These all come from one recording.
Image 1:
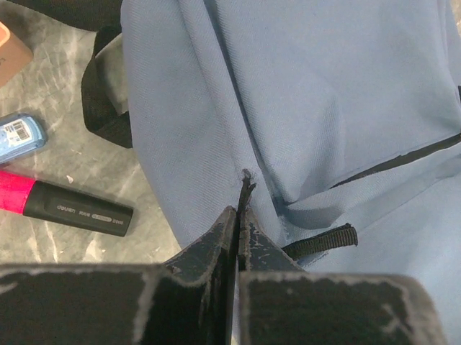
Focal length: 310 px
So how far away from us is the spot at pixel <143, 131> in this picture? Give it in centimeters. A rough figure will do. 18 cm
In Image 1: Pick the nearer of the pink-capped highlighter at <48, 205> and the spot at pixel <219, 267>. the spot at pixel <219, 267>
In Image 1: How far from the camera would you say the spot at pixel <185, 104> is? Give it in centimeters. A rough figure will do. 18 cm
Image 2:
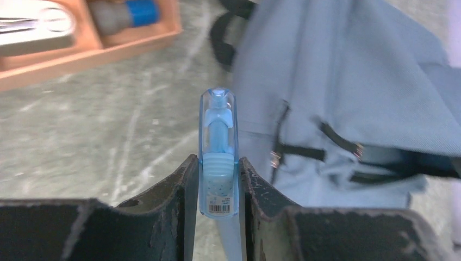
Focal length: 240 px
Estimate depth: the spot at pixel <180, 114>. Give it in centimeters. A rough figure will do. 29 cm
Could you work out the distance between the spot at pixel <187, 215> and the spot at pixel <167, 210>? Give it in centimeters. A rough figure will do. 3 cm
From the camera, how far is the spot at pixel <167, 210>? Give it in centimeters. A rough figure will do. 7 cm
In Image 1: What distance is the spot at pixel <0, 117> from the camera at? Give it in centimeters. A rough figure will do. 24 cm
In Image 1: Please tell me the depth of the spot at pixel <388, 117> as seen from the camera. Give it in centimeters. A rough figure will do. 26 cm
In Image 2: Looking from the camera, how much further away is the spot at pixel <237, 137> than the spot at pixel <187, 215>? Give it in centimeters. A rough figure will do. 5 cm
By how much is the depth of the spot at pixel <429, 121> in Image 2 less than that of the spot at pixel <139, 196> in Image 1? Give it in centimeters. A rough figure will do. 6 cm
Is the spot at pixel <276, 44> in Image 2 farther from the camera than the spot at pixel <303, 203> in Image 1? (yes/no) yes
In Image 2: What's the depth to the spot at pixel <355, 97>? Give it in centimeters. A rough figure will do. 23 cm
